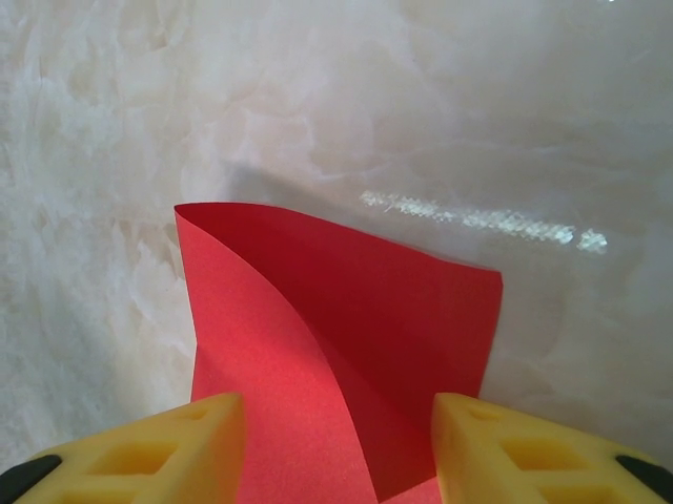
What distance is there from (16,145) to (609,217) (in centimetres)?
30.2

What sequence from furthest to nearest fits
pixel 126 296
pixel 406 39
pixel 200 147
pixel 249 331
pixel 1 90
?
pixel 1 90, pixel 126 296, pixel 200 147, pixel 249 331, pixel 406 39

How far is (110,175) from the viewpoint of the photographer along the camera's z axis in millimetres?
179

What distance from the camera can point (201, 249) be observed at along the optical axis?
11.7cm

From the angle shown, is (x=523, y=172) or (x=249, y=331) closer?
(x=523, y=172)

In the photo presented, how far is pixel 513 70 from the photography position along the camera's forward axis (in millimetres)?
80

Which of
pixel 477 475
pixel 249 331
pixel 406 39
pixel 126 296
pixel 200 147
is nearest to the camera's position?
pixel 477 475

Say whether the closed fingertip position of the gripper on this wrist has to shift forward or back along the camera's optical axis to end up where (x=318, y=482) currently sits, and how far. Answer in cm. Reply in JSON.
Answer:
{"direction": "forward", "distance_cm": 2.3}

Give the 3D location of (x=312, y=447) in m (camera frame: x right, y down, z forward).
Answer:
(-0.007, 0.054, 0.117)

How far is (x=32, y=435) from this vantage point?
276mm

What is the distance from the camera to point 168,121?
150 mm

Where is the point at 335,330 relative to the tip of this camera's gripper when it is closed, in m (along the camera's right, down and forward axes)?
(-0.001, -0.017, 0.009)

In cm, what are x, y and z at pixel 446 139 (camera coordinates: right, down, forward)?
(2.4, -2.5, 8.9)

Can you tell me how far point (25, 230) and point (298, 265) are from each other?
229 mm

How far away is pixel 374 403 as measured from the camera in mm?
97

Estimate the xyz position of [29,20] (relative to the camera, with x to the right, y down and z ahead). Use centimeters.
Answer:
(-16.2, -12.4, 21.6)

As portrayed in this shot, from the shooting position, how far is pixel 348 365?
10.1 cm

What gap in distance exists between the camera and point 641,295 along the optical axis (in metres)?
0.07

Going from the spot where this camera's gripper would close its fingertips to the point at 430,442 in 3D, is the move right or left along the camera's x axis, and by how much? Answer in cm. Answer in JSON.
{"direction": "right", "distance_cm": 2.1}

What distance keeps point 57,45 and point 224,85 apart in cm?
13.1

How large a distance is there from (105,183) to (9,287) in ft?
0.53

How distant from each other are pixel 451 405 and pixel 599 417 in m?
0.03

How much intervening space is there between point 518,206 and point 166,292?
13.2 cm

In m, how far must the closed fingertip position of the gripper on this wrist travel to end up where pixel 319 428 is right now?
0.03

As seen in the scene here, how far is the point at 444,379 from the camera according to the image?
9.2 cm

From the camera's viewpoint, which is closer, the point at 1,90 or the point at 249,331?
the point at 249,331

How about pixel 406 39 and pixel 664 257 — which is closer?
pixel 664 257
